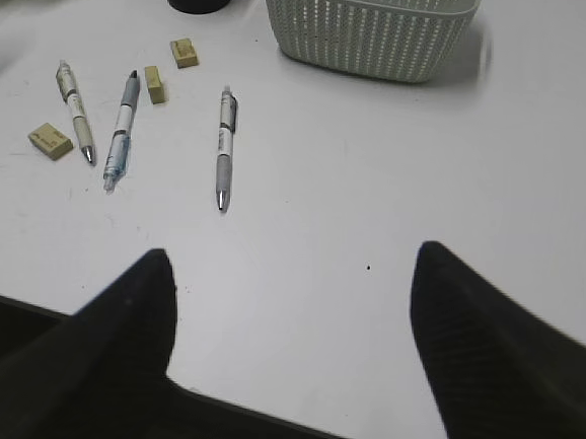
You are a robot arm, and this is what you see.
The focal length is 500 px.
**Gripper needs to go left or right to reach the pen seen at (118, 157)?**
left

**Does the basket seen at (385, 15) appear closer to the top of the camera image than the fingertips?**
yes

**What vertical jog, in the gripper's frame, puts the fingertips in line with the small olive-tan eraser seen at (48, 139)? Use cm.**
down by 7.6 cm

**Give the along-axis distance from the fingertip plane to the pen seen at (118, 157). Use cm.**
30.4 cm

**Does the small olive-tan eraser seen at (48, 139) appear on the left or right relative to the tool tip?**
left

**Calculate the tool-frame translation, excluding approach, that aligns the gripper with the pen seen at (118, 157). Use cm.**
left by 14.9 cm, down by 9.0 cm

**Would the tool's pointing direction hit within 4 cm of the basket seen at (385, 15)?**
no

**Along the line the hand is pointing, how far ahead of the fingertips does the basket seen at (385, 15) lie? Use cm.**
35.2 cm

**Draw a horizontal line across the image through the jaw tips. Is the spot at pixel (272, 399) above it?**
no

